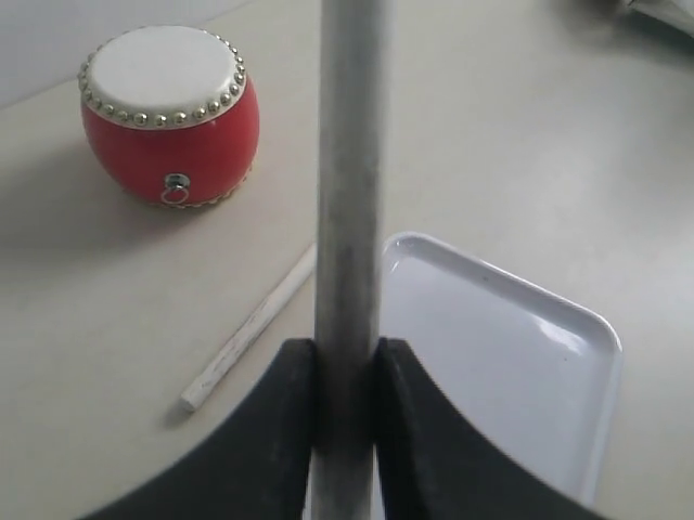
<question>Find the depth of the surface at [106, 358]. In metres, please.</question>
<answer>Somewhere near 0.375 metres.</answer>
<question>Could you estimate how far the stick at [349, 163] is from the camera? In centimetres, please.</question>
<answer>Its depth is about 9.6 centimetres.</answer>
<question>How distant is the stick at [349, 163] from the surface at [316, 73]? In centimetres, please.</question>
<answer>Roughly 52.7 centimetres.</answer>
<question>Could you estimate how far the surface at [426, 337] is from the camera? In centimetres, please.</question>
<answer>Looks like 40.2 centimetres.</answer>
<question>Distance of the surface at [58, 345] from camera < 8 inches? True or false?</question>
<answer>false</answer>
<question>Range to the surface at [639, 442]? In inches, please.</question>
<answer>Somewhere near 14.3 inches.</answer>
